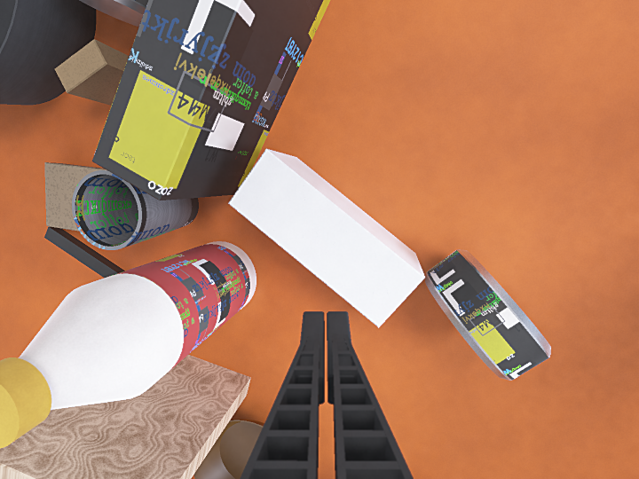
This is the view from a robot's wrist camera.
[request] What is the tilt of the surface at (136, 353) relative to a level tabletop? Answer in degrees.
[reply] 63
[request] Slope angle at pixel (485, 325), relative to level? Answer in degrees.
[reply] 14
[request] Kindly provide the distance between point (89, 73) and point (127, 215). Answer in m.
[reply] 0.10
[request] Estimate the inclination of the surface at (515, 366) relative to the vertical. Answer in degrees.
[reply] 59
